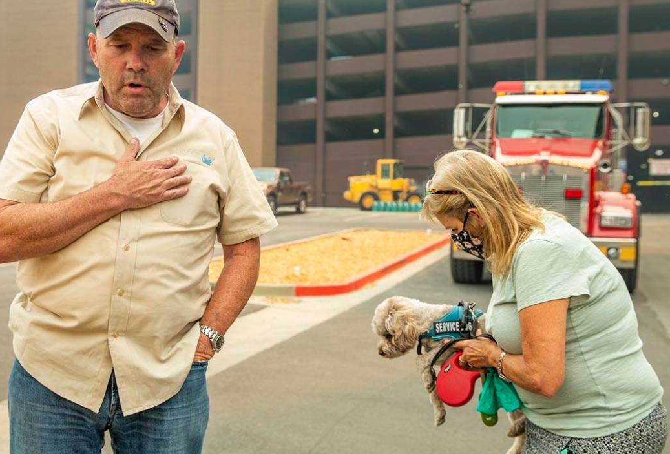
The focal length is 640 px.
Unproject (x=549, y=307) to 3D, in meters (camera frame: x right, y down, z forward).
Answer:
(0.67, 0.25, 2.01)

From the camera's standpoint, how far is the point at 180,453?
2012 mm

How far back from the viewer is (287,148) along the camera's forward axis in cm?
5124

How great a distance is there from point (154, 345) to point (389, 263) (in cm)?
995

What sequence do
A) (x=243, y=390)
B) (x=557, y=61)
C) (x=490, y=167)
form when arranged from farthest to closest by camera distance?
1. (x=557, y=61)
2. (x=243, y=390)
3. (x=490, y=167)

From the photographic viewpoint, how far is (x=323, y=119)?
162ft

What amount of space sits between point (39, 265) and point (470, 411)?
11.7 feet

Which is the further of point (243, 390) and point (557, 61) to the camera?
point (557, 61)

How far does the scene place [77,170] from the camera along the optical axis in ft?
6.20

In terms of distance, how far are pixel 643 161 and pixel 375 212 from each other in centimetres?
2483

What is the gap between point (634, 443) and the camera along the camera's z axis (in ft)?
6.95

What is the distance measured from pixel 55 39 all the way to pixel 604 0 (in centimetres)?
4007

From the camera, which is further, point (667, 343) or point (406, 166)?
point (406, 166)

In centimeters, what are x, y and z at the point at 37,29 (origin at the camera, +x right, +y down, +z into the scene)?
(-2331, -1551, 5010)

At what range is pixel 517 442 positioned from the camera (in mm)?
2711

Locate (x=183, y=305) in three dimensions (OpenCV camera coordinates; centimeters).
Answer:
(-46, 24, 196)

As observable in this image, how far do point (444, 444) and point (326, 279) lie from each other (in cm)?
616

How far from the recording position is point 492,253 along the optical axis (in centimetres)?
221

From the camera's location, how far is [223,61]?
46.6 metres

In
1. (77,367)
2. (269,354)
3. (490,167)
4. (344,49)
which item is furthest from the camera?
(344,49)

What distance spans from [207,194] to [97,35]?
0.61 meters

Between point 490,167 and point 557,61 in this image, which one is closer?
point 490,167

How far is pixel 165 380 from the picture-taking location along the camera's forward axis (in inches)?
75.8
